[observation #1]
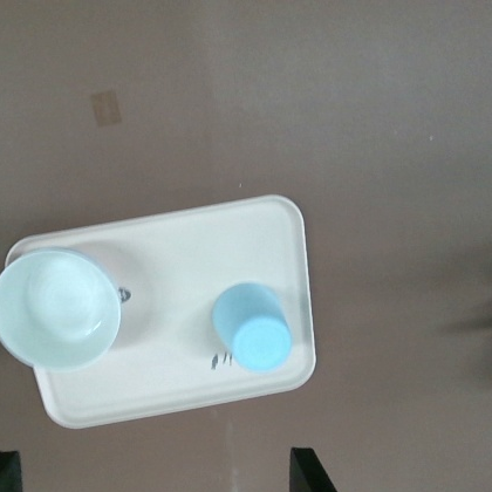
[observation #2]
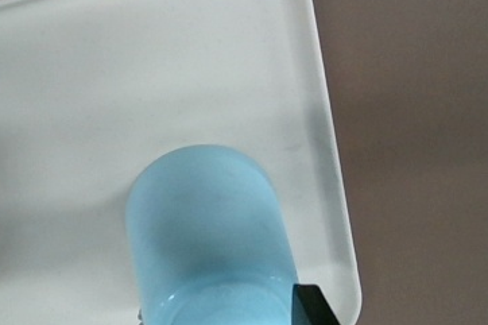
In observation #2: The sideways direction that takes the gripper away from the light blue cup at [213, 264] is left.
